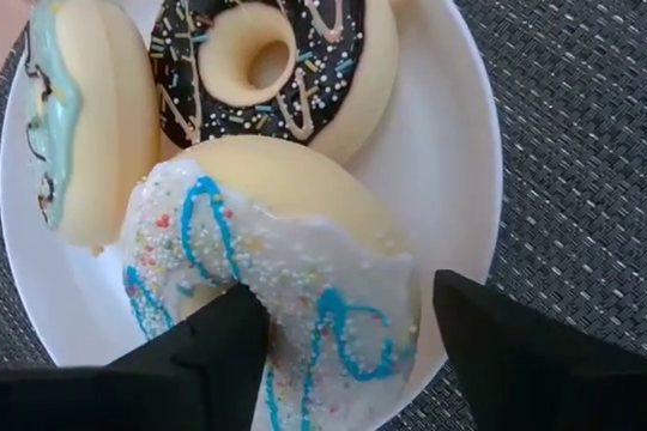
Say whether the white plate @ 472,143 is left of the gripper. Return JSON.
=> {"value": false}
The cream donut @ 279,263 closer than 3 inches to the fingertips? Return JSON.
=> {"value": true}
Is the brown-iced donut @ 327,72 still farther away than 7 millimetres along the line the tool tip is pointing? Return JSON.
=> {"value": true}
